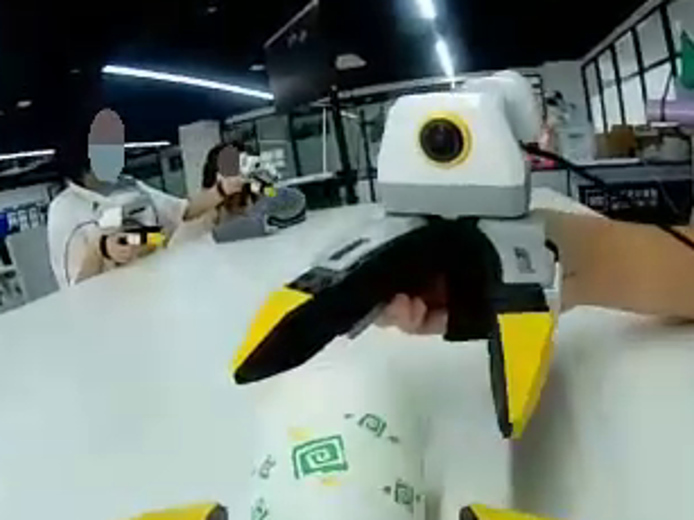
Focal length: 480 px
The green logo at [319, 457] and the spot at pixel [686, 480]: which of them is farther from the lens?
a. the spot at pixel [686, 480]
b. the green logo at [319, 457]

a.

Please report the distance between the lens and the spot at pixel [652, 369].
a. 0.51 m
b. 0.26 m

b.

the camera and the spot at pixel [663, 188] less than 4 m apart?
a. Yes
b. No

a.

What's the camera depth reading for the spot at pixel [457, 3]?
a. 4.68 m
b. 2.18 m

a.

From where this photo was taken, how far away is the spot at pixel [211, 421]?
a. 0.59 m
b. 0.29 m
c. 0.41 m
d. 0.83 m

b.

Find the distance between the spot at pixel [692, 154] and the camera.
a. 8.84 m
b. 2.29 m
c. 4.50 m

b.

